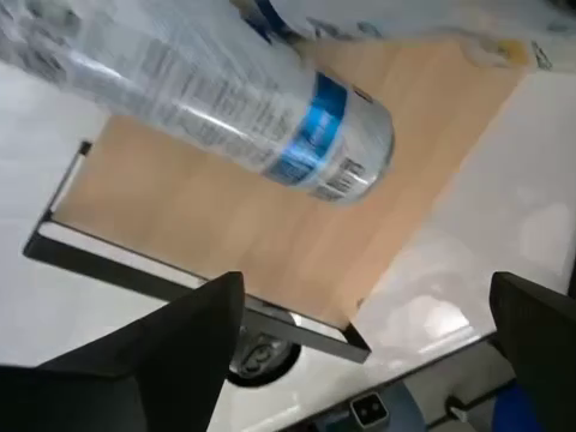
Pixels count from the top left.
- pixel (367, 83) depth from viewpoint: 8.7in
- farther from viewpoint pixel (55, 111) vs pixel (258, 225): pixel (55, 111)
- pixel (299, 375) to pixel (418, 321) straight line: 7.3in
